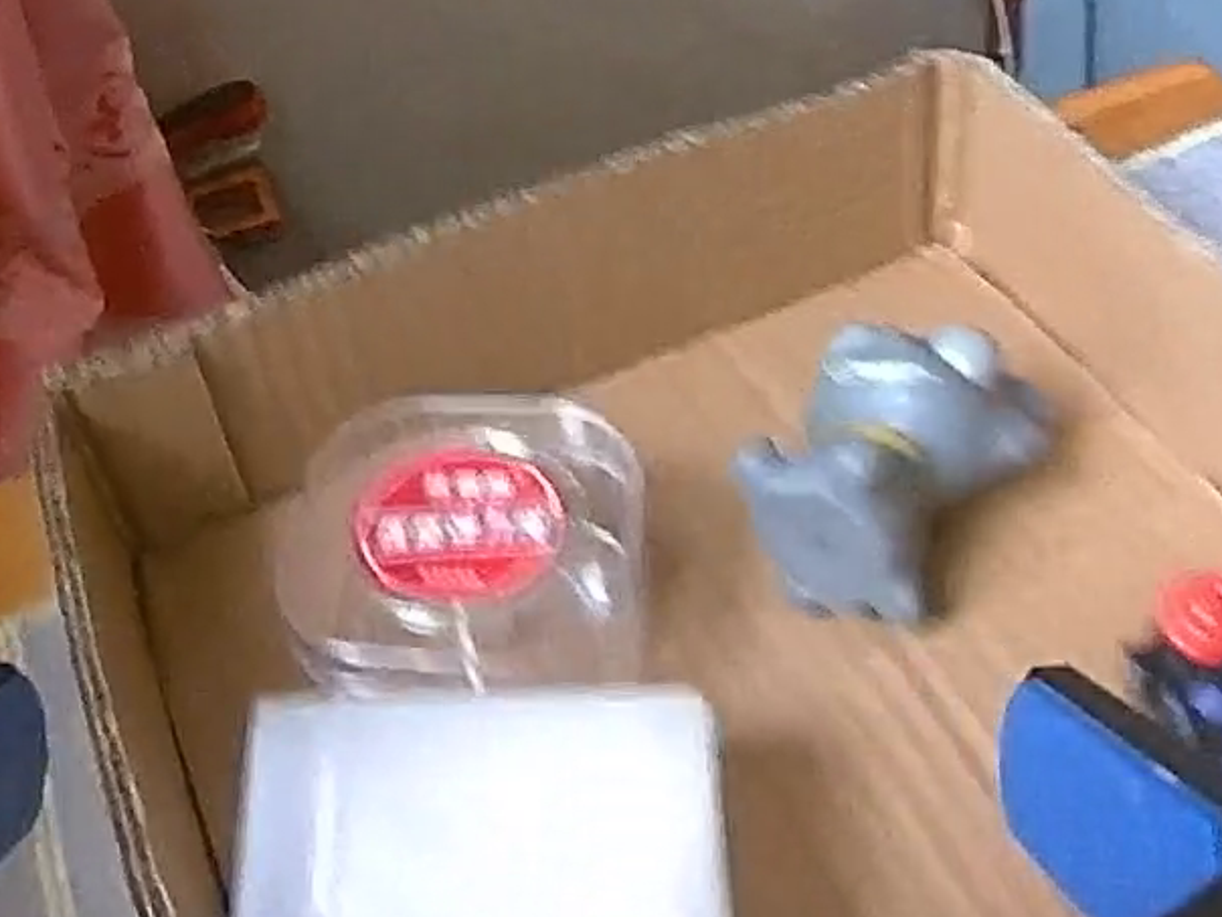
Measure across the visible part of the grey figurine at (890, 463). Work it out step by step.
Real span ≈ 7.0 cm
Opposite edges: (787, 588), (992, 342)
Span in pixels = sqrt((992 - 787)^2 + (588 - 342)^2) = 320 px
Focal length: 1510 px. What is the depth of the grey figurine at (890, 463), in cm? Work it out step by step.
Distance = focal length * real span / span in pixels = 1510 * 7.0 / 320 = 33.0 cm
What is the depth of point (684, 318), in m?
0.393
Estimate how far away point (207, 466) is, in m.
0.356
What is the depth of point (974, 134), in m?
0.384
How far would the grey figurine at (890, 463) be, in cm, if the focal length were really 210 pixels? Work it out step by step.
Distance = focal length * real span / span in pixels = 210 * 7.0 / 320 = 4.6 cm
